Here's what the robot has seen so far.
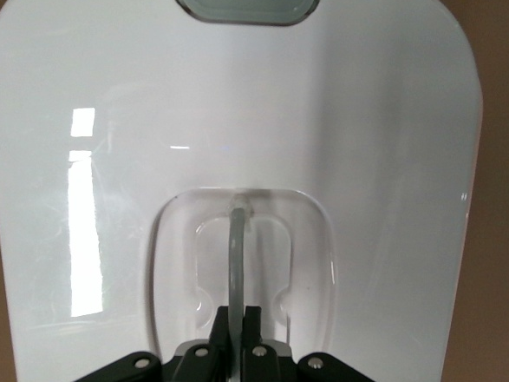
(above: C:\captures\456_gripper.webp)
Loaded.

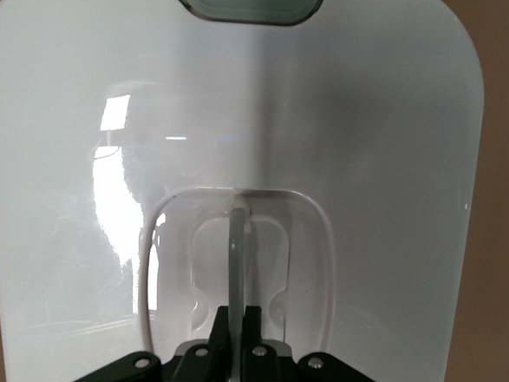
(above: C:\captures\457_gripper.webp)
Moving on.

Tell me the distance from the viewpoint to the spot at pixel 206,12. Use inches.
Maybe 5.7 inches.

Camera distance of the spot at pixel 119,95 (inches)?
I'd estimate 5.8 inches.

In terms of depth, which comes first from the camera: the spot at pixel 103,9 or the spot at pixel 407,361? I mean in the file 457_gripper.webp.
The spot at pixel 103,9 is in front.

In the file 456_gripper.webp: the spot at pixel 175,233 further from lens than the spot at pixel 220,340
yes

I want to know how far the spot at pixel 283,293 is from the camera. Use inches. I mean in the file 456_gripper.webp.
Approximately 8.2 inches.

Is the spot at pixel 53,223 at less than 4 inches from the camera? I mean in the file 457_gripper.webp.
no

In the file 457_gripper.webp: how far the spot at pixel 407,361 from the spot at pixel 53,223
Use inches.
I'd say 7.7 inches.

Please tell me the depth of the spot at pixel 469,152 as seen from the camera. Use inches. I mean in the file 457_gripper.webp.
The camera is 6.4 inches from the spot at pixel 469,152.

